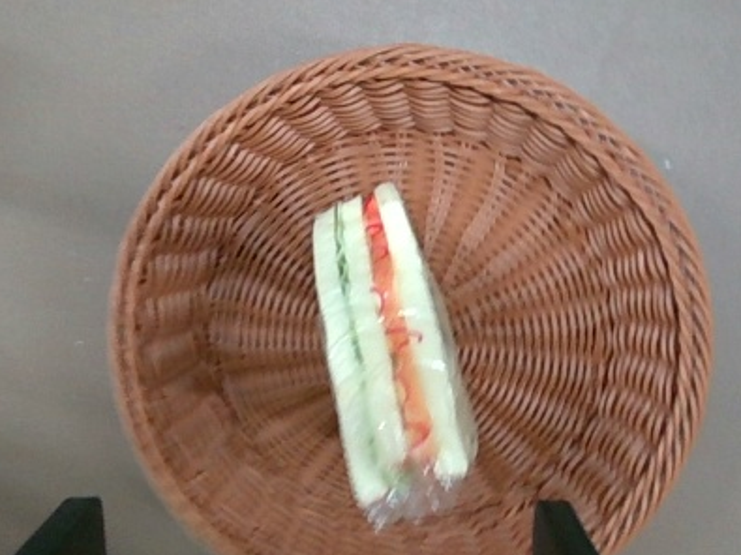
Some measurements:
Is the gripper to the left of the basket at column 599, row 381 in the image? yes
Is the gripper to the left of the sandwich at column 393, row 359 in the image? yes
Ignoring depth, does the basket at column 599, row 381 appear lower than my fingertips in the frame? no
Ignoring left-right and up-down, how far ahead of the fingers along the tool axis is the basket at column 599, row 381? approx. 0.223 m
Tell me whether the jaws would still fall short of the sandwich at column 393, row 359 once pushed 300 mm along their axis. no
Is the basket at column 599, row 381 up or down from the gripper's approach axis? down
